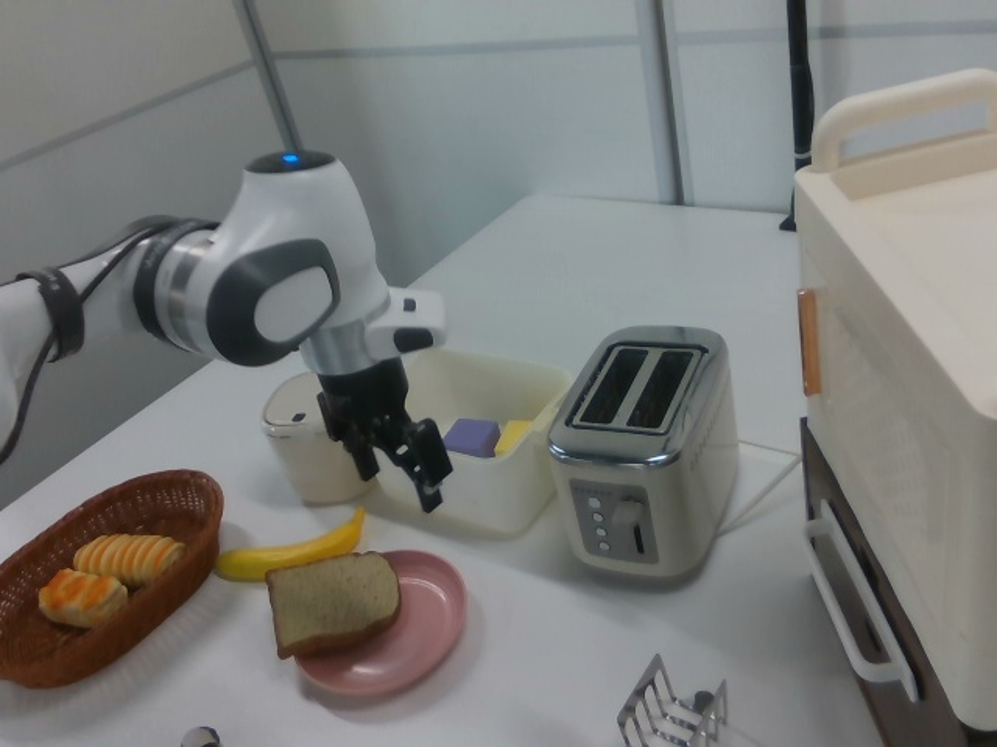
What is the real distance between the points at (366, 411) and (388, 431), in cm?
3.4
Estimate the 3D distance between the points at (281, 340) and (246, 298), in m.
0.043
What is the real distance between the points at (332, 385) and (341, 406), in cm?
2.3
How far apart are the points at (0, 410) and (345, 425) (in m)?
0.414
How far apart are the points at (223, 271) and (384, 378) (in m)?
0.192
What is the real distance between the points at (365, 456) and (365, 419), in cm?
11.8
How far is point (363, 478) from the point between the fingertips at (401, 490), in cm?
4.5
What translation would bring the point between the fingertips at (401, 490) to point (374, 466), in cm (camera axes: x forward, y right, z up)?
2.7, -2.9, 2.2
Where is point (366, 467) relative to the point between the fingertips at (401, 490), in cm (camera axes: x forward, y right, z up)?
1.9, -3.6, 2.1
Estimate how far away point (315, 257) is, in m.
0.705
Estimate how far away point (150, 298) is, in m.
0.707
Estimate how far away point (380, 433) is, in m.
0.853
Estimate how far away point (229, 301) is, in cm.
66.7
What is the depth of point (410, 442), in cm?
82.3
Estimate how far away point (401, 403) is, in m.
0.838
